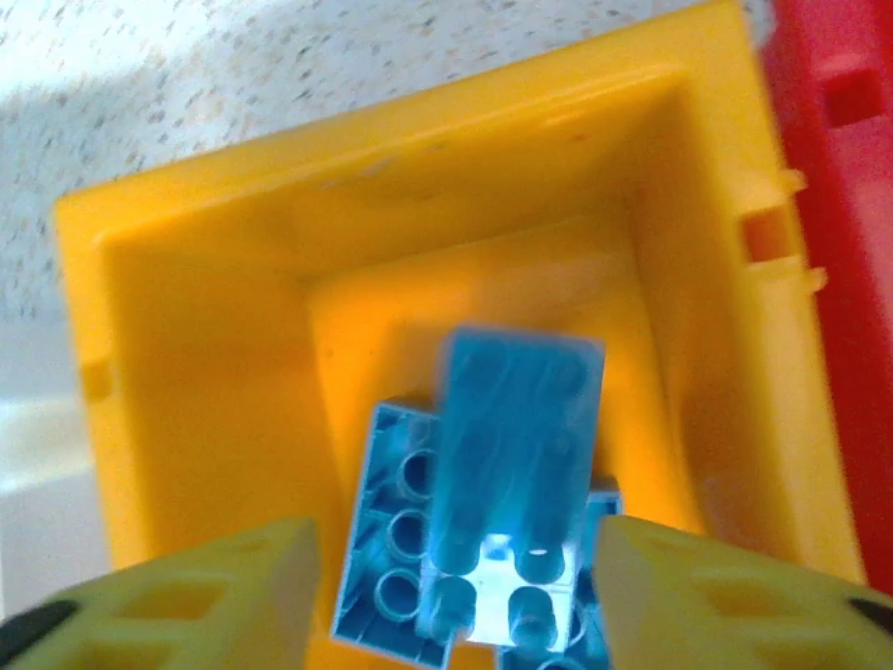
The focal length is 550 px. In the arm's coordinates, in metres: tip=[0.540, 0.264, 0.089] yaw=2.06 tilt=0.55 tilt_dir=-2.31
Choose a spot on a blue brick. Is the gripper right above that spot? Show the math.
Blue brick: at (519, 420)
Where the gripper would land: (480, 506)
Offset right in the image ~ 0.009 m
Offset up in the image ~ 0.019 m
Image right, in the arm's axes = (cos(yaw), sin(yaw)) = (cos(2.06), sin(2.06)) = (-0.470, 0.883)
Image up, in the arm's axes = (-sin(yaw), cos(yaw)) = (-0.883, -0.470)
Move = offset right * image right + offset up * image up = 0.009 * (-0.470, 0.883) + 0.019 * (-0.883, -0.470) = (-0.021, -0.001) m
Target = tip + move = (0.540, 0.264) + (-0.021, -0.001) = (0.519, 0.263) m
Distance to move = sqrt((-0.021)**2 + (-0.001)**2) = 0.021 m
Lined up (within 0.02 m)? 0.021 >= 0.02, so no
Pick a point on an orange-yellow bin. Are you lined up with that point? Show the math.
Orange-yellow bin: at (197, 363)
Where the gripper would land: (480, 506)
Offset right in the image ~ -0.060 m
Offset up in the image ~ 0.032 m
Image right, in the arm's axes = (cos(yaw), sin(yaw)) = (cos(2.06), sin(2.06)) = (-0.470, 0.883)
Image up, in the arm's axes = (-sin(yaw), cos(yaw)) = (-0.883, -0.470)
Move = offset right * image right + offset up * image up = -0.060 * (-0.470, 0.883) + 0.032 * (-0.883, -0.470) = (0.000, -0.068) m
Target = tip + move = (0.540, 0.264) + (0.000, -0.068) = (0.540, 0.196) m
Distance to move = sqrt(0.000**2 + (-0.068)**2) = 0.068 m
Lined up (within 0.02 m)? 0.068 >= 0.02, so no
